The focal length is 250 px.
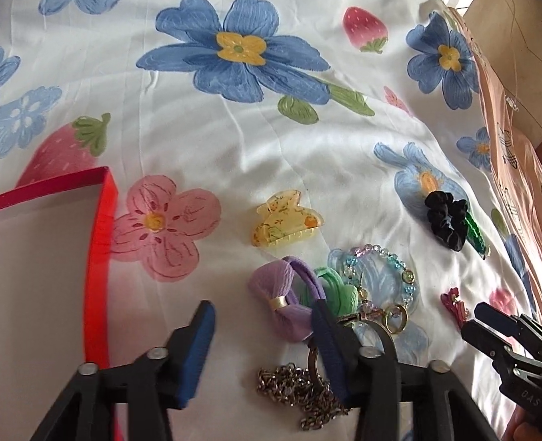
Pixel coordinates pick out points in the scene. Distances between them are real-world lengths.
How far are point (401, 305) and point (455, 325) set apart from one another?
0.254ft

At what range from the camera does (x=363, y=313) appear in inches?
5.47

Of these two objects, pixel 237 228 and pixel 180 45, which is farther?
pixel 180 45

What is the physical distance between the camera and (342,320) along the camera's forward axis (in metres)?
0.13

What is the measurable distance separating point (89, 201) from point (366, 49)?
21.33 inches

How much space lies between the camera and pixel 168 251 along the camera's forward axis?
0.15 meters

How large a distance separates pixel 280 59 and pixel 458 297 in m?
0.39

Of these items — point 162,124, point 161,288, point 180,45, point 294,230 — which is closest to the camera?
point 161,288

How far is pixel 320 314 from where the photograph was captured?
9.7 centimetres

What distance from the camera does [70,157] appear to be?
0.521 ft

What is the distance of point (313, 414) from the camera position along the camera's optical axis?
0.356ft

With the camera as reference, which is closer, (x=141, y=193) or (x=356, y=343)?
(x=356, y=343)

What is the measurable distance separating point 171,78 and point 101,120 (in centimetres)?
9.9

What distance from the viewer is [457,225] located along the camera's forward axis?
0.703ft

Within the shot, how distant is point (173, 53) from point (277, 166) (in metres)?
0.24

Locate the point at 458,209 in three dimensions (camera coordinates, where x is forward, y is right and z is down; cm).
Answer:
(21.8, 21.0, -1.8)

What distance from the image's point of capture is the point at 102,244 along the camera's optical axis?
0.12 m

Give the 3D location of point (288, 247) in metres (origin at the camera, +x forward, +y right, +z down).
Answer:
(0.167, 0.012, 0.018)

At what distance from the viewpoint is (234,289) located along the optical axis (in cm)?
14.4

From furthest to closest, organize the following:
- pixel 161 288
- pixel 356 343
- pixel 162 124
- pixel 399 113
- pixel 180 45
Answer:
1. pixel 399 113
2. pixel 180 45
3. pixel 162 124
4. pixel 161 288
5. pixel 356 343

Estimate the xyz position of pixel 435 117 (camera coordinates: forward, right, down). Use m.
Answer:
(0.457, 0.392, -0.257)

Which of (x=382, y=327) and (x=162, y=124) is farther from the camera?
(x=162, y=124)

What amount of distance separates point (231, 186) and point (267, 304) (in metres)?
0.09
